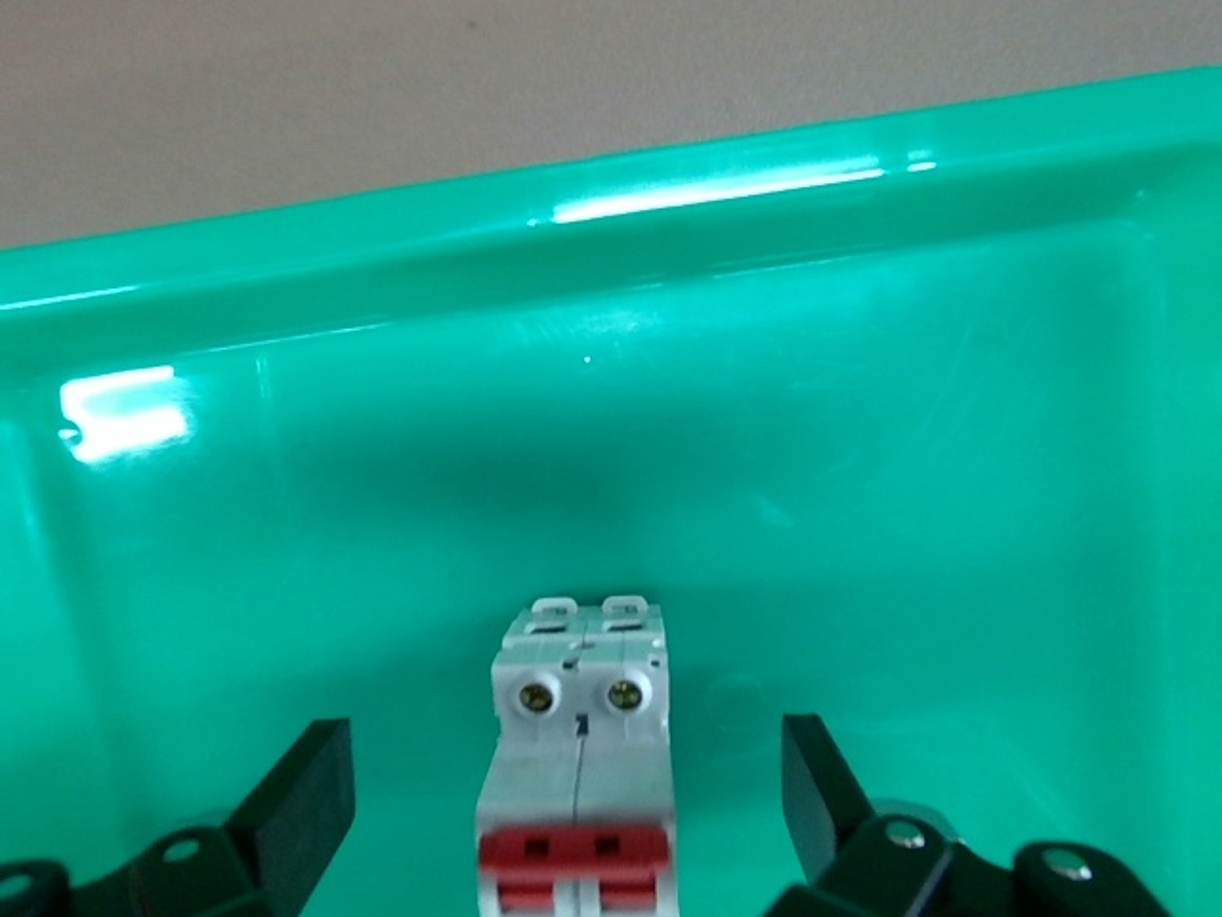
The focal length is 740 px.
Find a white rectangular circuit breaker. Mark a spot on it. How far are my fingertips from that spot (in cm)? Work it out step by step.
Where the fingertips would meet: pixel (567, 730), depth ≈ 16.4 cm
White rectangular circuit breaker: pixel (579, 767), depth ≈ 14.1 cm
Ahead = object depth - fingertip depth = 14.1 - 16.4 = -2.3 cm
Right of the fingertips ≈ 0.4 cm
Down from the fingertips ≈ -0.1 cm
Total distance = √(ahead² + right² + down²) = √((-2.3)² + 0.4² + (-0.1)²) = 2.3 cm
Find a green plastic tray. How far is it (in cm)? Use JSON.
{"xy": [573, 251], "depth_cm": 16.4}
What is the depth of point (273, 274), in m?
0.156
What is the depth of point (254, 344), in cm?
18.3
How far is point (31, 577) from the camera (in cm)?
18.8
